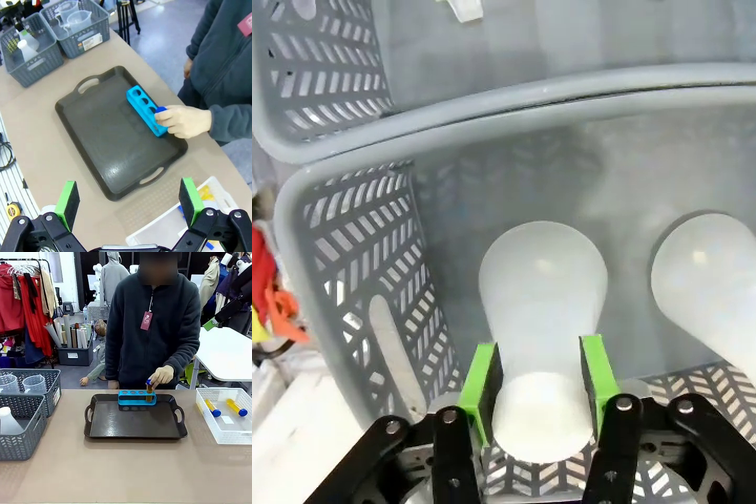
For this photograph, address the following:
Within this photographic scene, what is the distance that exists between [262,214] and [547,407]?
1321 mm

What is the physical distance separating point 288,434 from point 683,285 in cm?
138.1

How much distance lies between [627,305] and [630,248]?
0.04m

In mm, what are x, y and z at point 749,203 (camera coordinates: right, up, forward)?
(171, 35, 227)

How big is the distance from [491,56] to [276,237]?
6.17 inches

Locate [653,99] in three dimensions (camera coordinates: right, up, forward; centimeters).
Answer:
(4.4, 4.5, 10.0)

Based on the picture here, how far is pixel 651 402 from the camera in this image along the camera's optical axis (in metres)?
0.10

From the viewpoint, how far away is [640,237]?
0.24 metres

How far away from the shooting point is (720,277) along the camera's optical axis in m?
0.19

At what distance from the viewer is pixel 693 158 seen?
22.0cm

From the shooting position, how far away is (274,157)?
4.53 inches

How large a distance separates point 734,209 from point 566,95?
0.19 meters

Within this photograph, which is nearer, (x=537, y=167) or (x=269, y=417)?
(x=537, y=167)

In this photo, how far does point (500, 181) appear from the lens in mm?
236

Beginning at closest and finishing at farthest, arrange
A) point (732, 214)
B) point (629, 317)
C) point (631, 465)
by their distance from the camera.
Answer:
point (631, 465)
point (732, 214)
point (629, 317)

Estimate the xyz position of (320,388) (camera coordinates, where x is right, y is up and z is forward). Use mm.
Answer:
(-739, -545, 1349)

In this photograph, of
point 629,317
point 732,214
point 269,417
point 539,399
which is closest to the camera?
point 539,399

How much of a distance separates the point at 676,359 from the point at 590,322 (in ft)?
0.48

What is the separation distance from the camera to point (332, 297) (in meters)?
0.15

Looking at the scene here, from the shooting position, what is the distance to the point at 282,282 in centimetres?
109.8

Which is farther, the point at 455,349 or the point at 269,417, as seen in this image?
the point at 269,417

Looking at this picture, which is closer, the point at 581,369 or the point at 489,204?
the point at 581,369

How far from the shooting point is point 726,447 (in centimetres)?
7.5
